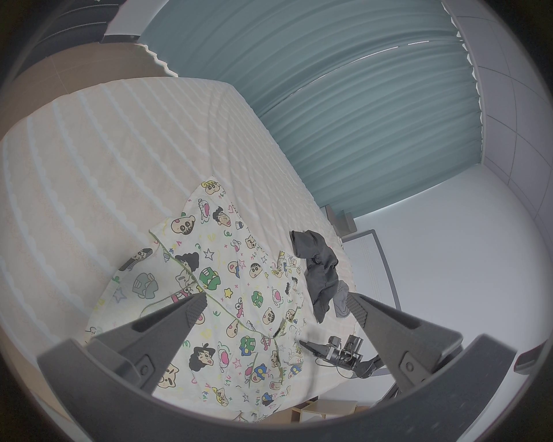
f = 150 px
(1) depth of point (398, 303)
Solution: About 0.968 meters.
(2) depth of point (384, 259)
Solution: About 1.315 meters.
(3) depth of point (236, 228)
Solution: About 0.413 meters.
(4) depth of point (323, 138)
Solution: About 1.261 meters.
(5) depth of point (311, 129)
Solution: About 1.216 meters.
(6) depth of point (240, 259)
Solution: About 0.395 meters.
